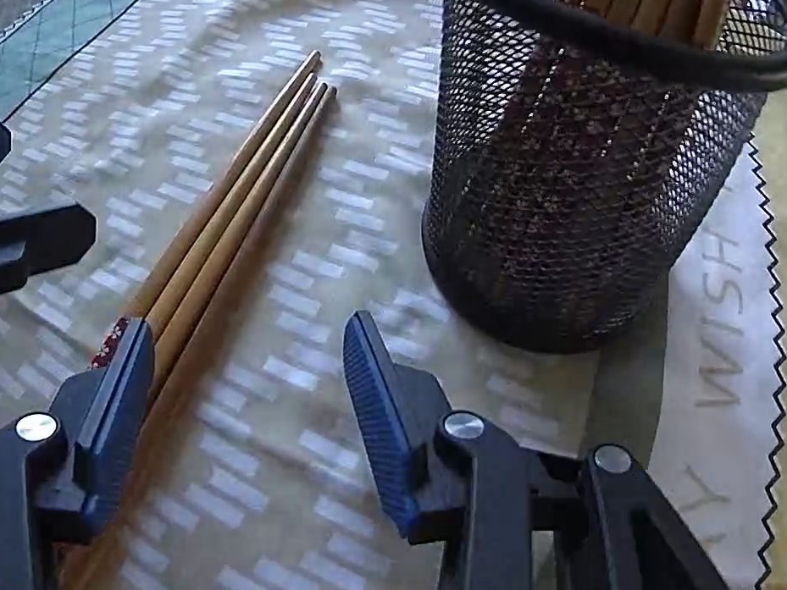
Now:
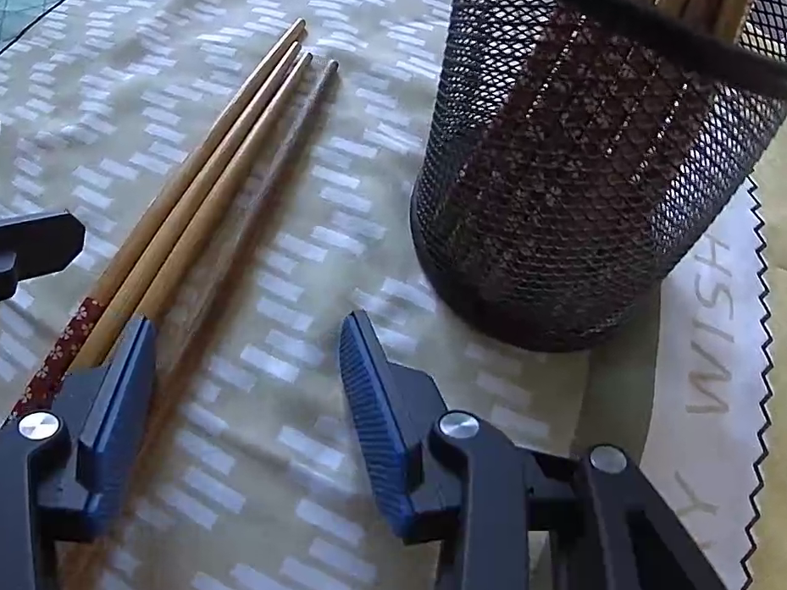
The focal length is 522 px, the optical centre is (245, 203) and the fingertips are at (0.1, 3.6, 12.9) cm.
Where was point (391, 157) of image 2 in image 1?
[403, 178]
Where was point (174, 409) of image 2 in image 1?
[202, 416]
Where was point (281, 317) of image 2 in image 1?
[300, 330]
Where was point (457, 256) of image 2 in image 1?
[465, 266]
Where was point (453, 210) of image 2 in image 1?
[460, 223]
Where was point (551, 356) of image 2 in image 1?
[562, 358]
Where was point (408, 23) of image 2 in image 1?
[418, 48]
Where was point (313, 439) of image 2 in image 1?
[331, 442]
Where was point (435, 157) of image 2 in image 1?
[439, 176]
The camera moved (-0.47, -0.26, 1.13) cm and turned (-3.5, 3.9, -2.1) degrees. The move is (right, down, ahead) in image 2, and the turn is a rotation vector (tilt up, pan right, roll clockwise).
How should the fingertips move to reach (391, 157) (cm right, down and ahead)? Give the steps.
Same point in image 1: (403, 178)
Lens distortion: small
Corrected for the turn = (403, 178) rotated by (3.5, -3.9, 2.1) degrees = (367, 152)
Disparity in x = 367 - 391 = -24 px
Pixels from centre = 367 - 245 = 122 px
Depth = (focal length × move right - pixels from centre × move ahead) / disparity = (522 × (-0.47) - 122 × 1.13) / (-24) = (-245.34 - 137.86) / (-24) = -383.2 / (-24) = 16.0 cm
Right of the camera = (x - centre x) × depth / focal length = (391 - 245) × 16.0 / 522 = 4.5 cm
Down from the camera = (y - centre y) × depth / focal length = (157 - 203) × 16.0 / 522 = -1.4 cm
Offset = (right, down, depth) - fingertips = (4.5, -1.4, 16.0) - (0.1, 3.6, 12.9) = (4.4, -5.0, 3.1) cm
Would the fingertips close on that exact spot? no
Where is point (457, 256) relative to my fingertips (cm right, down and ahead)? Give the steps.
Same point in image 1: (465, 266)
Lens distortion: significant, but it mostly cancels in the depth
Corrected for the turn = (465, 266) rotated by (3.5, -3.9, 2.1) degrees = (421, 240)
Disparity in x = 421 - 457 = -36 px
Pixels from centre = 421 - 245 = 176 px
Depth = (focal length × move right - pixels from centre × move ahead) / disparity = (522 × (-0.47) - 176 × 1.13) / (-36) = (-245.34 - 198.88) / (-36) = -444.22 / (-36) = 12.3 cm
Right of the camera ≈ 5.3 cm
Down from the camera ≈ 1.3 cm
Offset = (right, down, depth) - fingertips = (5.3, 1.3, 12.3) - (0.1, 3.6, 12.9) = (5.2, -2.3, -0.6) cm
Would the fingertips close on that exact spot? no
